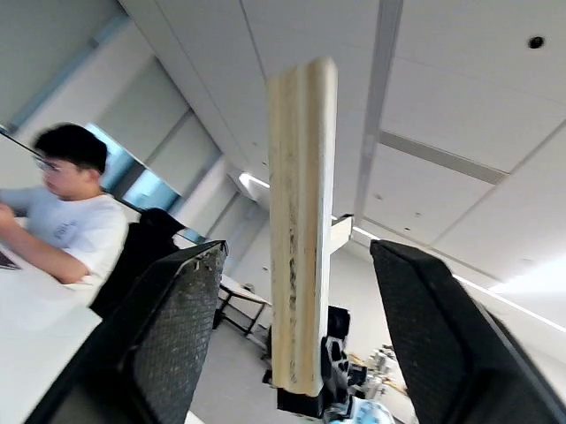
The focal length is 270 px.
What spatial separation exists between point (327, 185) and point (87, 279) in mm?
1136

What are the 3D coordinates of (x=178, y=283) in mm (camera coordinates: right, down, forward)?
(-28, 14, 67)

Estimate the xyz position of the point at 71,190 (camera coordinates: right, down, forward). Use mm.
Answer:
(-790, -140, 959)

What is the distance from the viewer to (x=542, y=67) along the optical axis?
1.30 m

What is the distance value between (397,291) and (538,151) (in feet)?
7.47

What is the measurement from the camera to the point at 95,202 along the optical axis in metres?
1.02

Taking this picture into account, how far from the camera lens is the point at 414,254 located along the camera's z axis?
7.7 centimetres

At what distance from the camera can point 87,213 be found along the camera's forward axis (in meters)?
0.99

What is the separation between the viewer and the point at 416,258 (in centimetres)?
7.4

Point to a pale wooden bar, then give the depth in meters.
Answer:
(300,202), 0.119 meters

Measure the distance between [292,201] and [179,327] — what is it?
7.0cm

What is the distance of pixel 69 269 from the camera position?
0.85 metres

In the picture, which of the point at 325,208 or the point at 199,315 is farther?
the point at 325,208

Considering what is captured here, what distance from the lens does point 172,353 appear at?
0.06 m

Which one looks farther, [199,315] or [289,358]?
[289,358]

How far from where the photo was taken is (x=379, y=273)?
93 millimetres

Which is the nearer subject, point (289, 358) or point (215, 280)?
point (215, 280)

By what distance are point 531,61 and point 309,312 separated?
6.146 ft
